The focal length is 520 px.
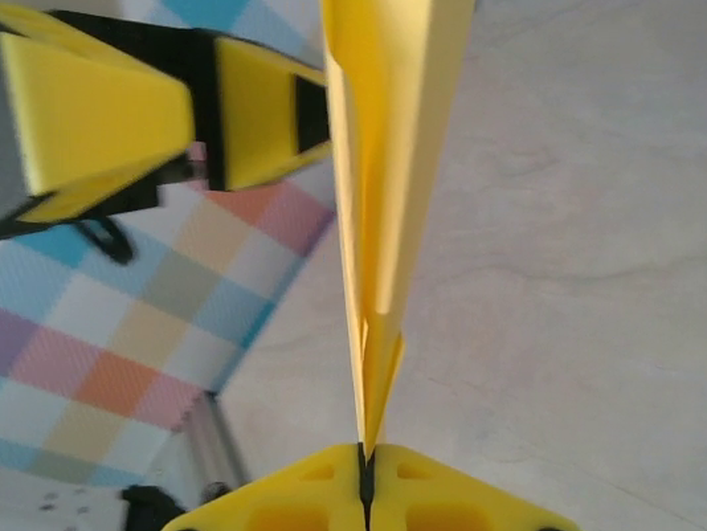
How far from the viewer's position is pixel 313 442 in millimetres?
552

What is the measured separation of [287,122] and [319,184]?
0.63m

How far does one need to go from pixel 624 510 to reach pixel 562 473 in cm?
4.5

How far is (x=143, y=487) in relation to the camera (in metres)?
0.51

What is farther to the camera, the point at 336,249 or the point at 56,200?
the point at 336,249

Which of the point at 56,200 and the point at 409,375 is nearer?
the point at 56,200

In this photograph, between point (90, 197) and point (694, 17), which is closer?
point (90, 197)

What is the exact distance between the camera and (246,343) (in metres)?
0.84

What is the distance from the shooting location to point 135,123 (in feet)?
0.40

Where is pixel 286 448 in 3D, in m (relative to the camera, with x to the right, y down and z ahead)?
(-0.075, 0.206, 0.582)

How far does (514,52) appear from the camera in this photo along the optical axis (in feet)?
2.07

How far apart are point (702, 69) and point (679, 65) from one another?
22mm

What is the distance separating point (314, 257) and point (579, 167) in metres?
0.39

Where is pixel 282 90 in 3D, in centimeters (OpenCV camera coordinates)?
(-2.5, -6.2, 18.6)

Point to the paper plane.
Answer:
(392, 117)

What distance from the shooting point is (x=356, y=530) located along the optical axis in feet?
0.20

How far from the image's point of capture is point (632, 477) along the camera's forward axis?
31.0 centimetres

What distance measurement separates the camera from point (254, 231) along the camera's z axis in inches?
30.95
